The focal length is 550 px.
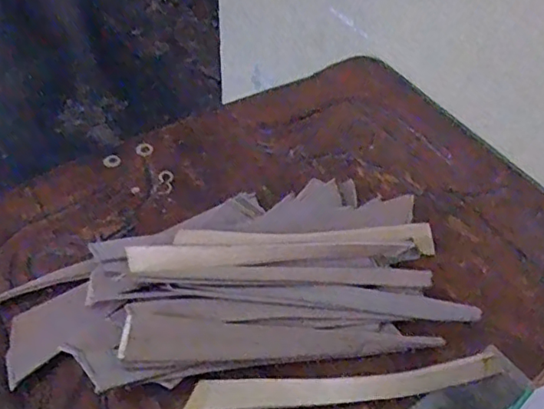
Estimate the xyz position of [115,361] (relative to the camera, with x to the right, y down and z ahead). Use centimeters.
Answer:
(-8.8, 8.8, 31.0)

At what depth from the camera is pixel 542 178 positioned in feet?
1.50

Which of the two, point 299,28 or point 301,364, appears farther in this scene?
point 299,28

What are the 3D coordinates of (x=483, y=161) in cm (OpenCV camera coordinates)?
(18.4, -3.7, 47.9)

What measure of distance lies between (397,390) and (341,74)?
333 millimetres

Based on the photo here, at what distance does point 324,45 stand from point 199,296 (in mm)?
400

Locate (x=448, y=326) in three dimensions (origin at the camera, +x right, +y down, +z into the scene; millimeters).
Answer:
(115, 79, 358)

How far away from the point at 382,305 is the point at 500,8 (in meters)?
0.27

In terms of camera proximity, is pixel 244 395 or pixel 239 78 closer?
pixel 244 395

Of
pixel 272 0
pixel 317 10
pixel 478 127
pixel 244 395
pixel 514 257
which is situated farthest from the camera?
pixel 272 0

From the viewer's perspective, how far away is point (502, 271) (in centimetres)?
40.5

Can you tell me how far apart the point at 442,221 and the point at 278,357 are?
0.580 ft

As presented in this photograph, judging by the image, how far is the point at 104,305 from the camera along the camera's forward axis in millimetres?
348

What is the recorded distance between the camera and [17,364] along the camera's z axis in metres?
0.33

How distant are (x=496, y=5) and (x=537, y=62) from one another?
0.188 ft

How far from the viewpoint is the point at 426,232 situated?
402 mm

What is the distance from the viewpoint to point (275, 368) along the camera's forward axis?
336 millimetres

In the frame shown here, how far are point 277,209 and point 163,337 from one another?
0.431ft

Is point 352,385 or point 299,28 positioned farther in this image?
point 299,28

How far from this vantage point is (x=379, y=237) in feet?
1.27

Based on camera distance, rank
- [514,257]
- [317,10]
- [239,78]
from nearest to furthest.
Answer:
[514,257]
[317,10]
[239,78]

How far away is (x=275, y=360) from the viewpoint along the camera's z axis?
1.106 feet

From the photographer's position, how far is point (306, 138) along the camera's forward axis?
480 mm
